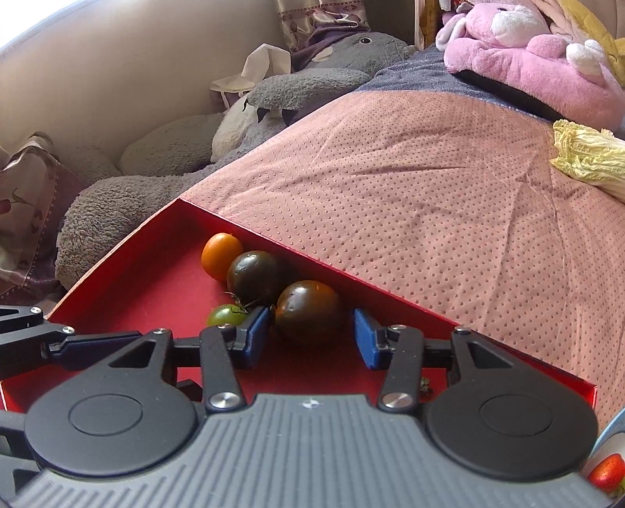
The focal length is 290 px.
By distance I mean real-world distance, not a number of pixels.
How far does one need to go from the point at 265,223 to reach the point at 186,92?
41.08 inches

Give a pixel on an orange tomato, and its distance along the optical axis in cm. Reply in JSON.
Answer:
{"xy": [221, 256], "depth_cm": 18.6}

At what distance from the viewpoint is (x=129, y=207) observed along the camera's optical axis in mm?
576

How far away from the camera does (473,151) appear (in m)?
0.274

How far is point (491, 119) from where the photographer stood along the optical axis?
309 mm

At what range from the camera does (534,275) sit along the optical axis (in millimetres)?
173

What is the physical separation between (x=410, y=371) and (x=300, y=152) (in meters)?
0.267

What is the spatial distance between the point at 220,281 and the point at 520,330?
0.208 meters

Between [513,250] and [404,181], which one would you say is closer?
[513,250]

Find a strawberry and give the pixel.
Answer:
(608, 473)

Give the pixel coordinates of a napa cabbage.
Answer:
(590, 160)

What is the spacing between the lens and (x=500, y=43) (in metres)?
0.333

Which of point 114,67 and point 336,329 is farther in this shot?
point 114,67

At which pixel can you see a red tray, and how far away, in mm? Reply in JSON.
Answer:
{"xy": [149, 281], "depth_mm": 209}

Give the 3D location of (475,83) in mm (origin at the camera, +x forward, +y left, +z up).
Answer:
(387, -280, 278)

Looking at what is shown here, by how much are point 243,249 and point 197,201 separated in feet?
0.375

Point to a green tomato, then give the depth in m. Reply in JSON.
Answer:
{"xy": [227, 315], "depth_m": 0.137}

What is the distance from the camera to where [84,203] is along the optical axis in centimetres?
50.9

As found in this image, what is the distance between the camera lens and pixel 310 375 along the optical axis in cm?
15.4

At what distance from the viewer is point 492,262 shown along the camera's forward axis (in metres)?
0.186

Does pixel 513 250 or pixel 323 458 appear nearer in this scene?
pixel 323 458

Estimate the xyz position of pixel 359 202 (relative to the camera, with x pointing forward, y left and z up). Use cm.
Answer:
(24.1, -4.0, 3.6)
